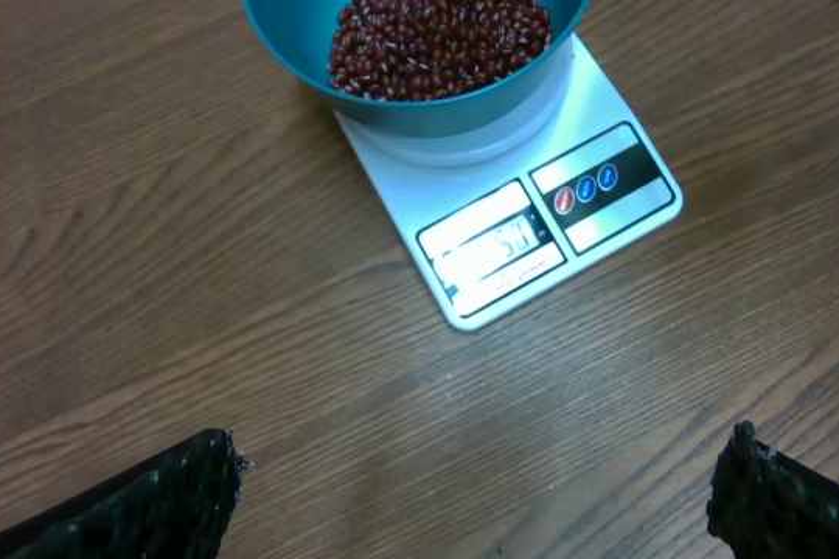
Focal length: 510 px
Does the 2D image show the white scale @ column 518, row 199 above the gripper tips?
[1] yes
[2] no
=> 1
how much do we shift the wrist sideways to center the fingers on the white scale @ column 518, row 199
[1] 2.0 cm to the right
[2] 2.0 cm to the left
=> 1
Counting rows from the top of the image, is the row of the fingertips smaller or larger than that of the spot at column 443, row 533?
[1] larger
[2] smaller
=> 2
